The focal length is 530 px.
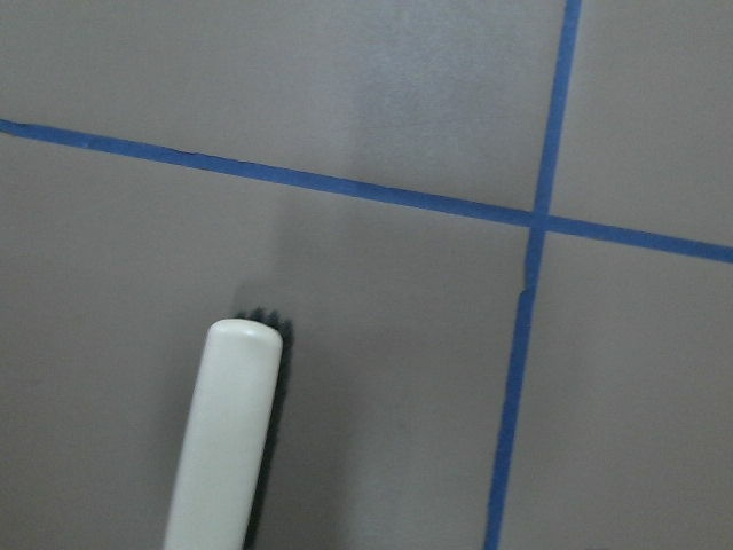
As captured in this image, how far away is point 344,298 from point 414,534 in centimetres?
14.7

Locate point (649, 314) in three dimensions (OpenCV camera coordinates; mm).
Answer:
(172, 25, 322)

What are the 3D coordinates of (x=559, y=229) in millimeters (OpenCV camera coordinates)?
(118, -27, 327)

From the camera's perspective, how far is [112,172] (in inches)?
13.24

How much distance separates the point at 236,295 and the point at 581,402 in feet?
0.722

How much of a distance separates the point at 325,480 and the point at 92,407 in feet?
0.495

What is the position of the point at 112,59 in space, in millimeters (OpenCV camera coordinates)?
(-165, -138, 341)

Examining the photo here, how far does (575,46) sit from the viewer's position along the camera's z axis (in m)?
0.335

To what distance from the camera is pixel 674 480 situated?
0.315m

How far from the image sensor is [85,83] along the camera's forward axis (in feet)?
1.117

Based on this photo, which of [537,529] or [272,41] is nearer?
[537,529]

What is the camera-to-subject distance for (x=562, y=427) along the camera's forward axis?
0.319 metres

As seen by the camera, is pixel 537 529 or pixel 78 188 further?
pixel 78 188

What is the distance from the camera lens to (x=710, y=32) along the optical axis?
0.334 metres

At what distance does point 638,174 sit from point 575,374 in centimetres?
13.0

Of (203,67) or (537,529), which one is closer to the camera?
(537,529)

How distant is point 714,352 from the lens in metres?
0.320

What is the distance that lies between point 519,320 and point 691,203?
129 mm

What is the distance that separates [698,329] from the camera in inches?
12.65

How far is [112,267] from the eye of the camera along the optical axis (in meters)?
0.332

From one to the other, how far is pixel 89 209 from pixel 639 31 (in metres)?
0.366
